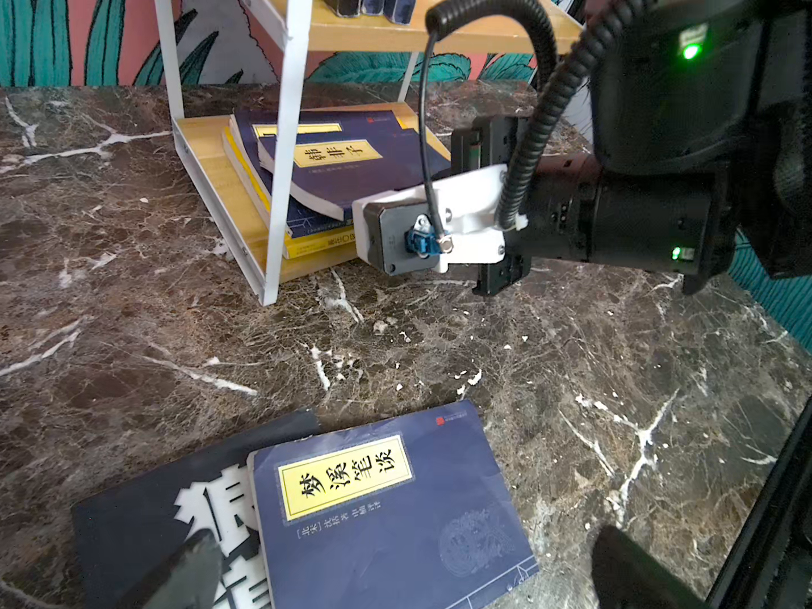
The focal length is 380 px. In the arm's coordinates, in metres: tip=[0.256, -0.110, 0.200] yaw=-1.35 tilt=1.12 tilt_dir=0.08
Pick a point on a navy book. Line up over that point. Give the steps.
Navy book: at (393, 537)
Spot straight below the gripper: (320, 596)
Offset right in the picture ≈ 0.045 m
Offset up in the picture ≈ 0.032 m
Picture right, in the arm's axes = (cos(yaw), sin(yaw)) = (cos(-1.35), sin(-1.35)) = (0.219, -0.976)
Picture up, in the arm's axes = (-sin(yaw), cos(yaw)) = (0.976, 0.219)
Move = offset right × picture right + offset up × picture up = 0.045 × (0.219, -0.976) + 0.032 × (0.976, 0.219) = (0.041, -0.037) m
Target = tip + move = (0.256, -0.110) + (0.041, -0.037) = (0.297, -0.147) m
Distance to move = √(0.041² + (-0.037)²) = 0.055 m
Lined up to begin with (within 0.02 m)? 0.055 ≥ 0.02, so no
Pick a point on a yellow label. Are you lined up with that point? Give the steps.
Yellow label: at (333, 478)
Spot straight below the gripper: (320, 596)
Offset right in the picture ≈ 0.001 m
Offset up in the picture ≈ 0.062 m
Picture right, in the arm's axes = (cos(yaw), sin(yaw)) = (cos(-1.35), sin(-1.35)) = (0.219, -0.976)
Picture up, in the arm's axes = (-sin(yaw), cos(yaw)) = (0.976, 0.219)
Move = offset right × picture right + offset up × picture up = 0.001 × (0.219, -0.976) + 0.062 × (0.976, 0.219) = (0.061, 0.013) m
Target = tip + move = (0.256, -0.110) + (0.061, 0.013) = (0.317, -0.097) m
Distance to move = √(0.061² + 0.013²) = 0.062 m
Lined up (within 0.02 m)? 0.062 ≥ 0.02, so no
